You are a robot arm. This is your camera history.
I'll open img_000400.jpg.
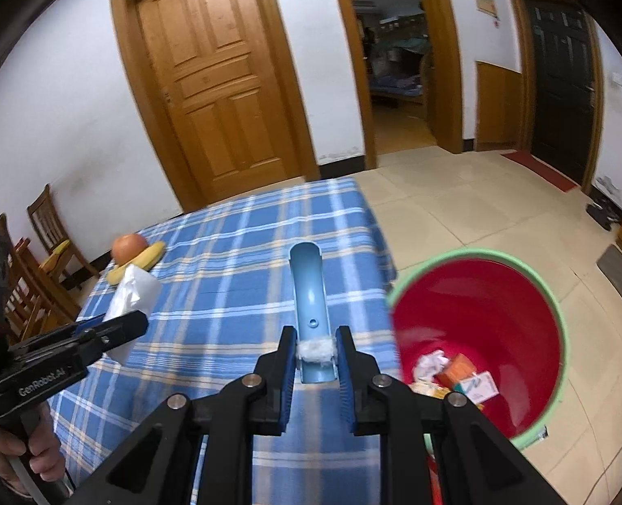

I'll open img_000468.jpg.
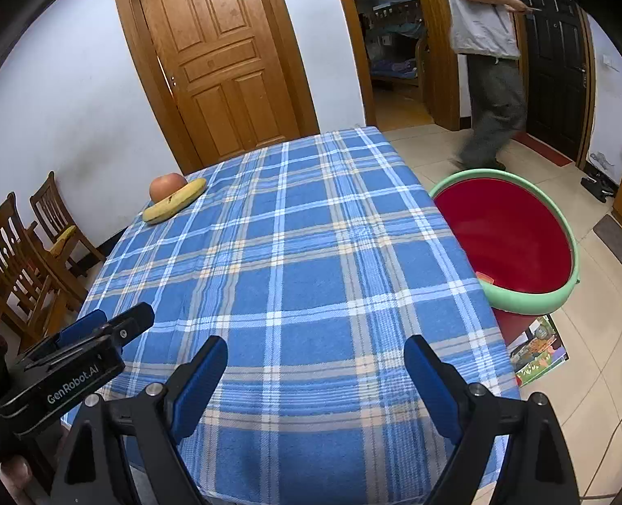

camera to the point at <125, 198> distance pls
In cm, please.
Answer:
About 144.0 centimetres
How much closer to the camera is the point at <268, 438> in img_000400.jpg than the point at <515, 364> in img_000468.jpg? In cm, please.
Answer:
16.5 centimetres
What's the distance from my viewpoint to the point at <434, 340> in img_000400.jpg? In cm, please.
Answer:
About 38.8 centimetres
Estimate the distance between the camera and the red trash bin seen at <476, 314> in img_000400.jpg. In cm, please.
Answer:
About 31.4 centimetres
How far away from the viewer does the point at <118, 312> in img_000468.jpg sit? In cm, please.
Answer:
About 25.1 centimetres
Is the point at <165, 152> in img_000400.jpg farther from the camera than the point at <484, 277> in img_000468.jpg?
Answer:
Yes
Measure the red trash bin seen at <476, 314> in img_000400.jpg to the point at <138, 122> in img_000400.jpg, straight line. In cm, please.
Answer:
About 178.1 centimetres
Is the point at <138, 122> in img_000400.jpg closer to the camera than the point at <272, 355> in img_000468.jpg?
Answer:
No
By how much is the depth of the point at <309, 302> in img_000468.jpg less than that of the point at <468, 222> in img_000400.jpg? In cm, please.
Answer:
92.1 centimetres
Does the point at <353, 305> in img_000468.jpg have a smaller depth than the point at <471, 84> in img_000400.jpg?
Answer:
Yes
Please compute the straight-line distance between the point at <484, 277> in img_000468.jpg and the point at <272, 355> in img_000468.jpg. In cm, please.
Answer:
About 45.1 centimetres
